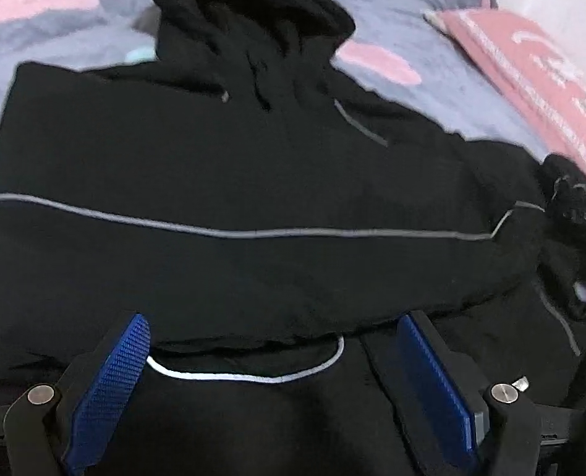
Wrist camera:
Let me know the depth of the surface at 522,221. (Unit: centimeters) Somewhere near 29.9 cm.
I need to know: is the surface at 281,379 over 24 cm from the camera? Yes or no? No.
Say the depth of the surface at 581,356. (Unit: centimeters) Close to 25.3 cm.
I'd like the distance from the camera to the surface at 565,120. (Unit: centimeters) About 60.0 cm.
Tell me how far it is between the surface at 565,120 and the surface at 352,85. (Unit: centimeters) Just about 52.1 cm.
Need depth of the surface at 352,85 from the camera. (Unit: centimeters) Roughly 40.5 cm from the viewpoint.
What's the range from the camera to the surface at 29,123 in centimeters? The surface at 29,123 sits about 19.3 cm away.
Check whether the distance from the camera to the surface at 101,20 exceeds 80 cm. Yes or no? No.
